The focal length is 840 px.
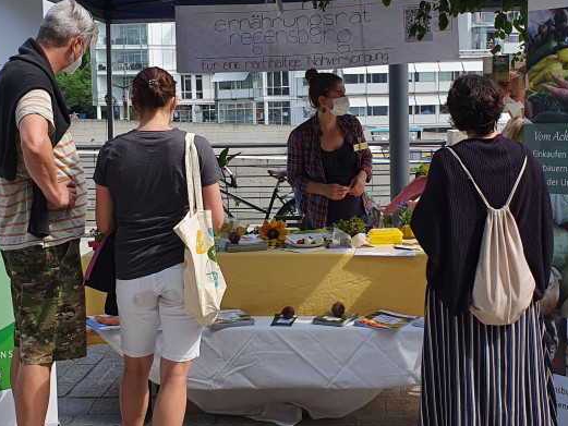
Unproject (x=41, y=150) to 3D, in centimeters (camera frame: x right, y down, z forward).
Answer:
(-87, -23, 306)

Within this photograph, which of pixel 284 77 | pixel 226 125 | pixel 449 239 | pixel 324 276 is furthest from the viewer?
pixel 284 77

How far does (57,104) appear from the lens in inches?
128

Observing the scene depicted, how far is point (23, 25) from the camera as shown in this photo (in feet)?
12.4

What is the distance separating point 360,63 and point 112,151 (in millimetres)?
2887

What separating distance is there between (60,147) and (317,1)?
2.70m

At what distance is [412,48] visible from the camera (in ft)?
18.1

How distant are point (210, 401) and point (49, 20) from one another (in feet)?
6.54

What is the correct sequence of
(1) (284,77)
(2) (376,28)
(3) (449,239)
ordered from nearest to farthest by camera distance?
(3) (449,239) < (2) (376,28) < (1) (284,77)

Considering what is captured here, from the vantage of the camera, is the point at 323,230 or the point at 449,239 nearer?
the point at 449,239

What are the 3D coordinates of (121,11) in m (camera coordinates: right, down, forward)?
(-1.23, -1.53, 6.31)

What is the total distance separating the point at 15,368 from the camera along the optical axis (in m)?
3.39

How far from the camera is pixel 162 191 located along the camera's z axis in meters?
3.13

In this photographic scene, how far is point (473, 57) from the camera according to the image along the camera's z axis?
7475 mm

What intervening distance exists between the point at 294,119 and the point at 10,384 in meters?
55.2

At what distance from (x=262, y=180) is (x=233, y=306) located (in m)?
8.71

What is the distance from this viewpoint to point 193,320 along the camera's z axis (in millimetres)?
3245

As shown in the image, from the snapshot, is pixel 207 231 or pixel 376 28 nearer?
pixel 207 231

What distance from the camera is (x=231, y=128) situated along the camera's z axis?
36883 millimetres

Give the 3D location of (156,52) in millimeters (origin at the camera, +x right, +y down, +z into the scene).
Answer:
(-11152, -14079, 73240)

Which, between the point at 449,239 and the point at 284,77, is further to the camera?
the point at 284,77

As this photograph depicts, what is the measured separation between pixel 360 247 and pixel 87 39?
1.79m

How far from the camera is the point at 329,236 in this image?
14.5 feet
